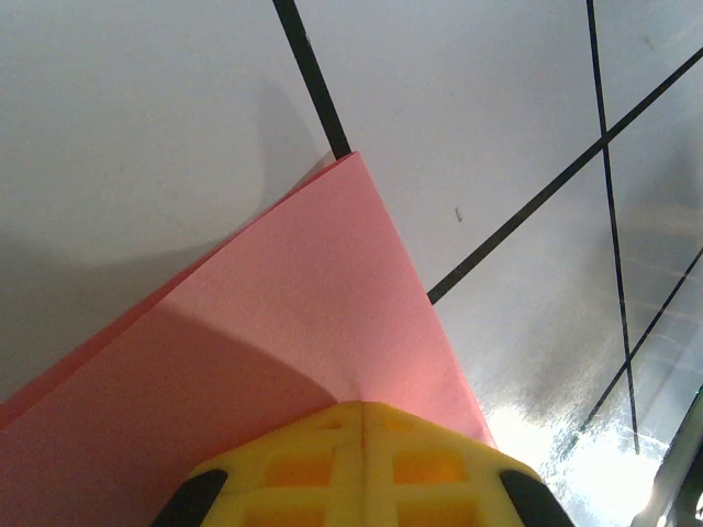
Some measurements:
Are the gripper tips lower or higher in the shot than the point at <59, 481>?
In the shot, the gripper tips appear higher than the point at <59, 481>.
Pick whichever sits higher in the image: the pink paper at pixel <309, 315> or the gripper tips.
In the image, the pink paper at pixel <309, 315> appears higher than the gripper tips.
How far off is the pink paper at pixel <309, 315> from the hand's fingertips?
Close to 30 millimetres.
